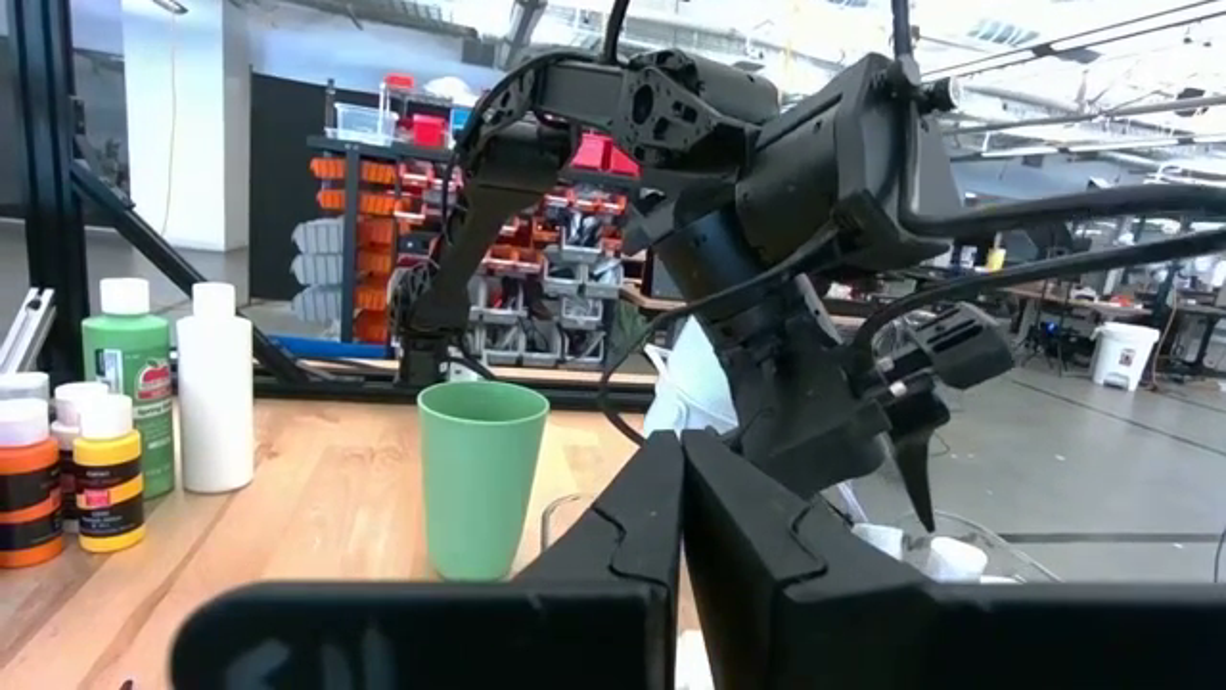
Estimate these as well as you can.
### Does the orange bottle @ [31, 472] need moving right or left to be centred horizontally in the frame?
right

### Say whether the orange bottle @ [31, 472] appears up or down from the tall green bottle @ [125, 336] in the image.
down

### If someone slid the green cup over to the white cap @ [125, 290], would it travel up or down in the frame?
up

